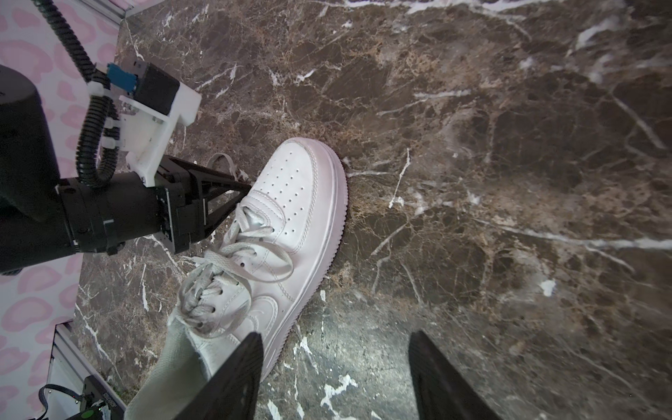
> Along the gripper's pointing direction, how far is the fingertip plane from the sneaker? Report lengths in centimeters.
approximately 9.7 cm
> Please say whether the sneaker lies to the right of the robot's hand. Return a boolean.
false
